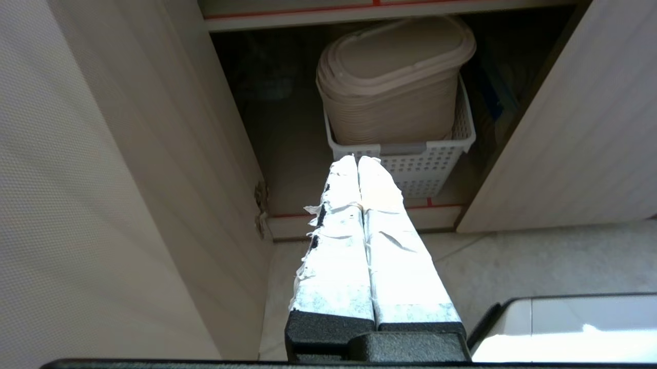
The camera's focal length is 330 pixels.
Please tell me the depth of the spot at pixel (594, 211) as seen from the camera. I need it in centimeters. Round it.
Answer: From where the picture was taken, the spot at pixel (594, 211) is about 65 cm away.
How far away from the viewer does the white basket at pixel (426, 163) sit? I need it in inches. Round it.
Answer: The estimated depth of the white basket at pixel (426, 163) from the camera is 24 in.
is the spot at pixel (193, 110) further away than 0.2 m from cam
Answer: Yes
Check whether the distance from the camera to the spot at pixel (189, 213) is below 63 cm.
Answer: Yes
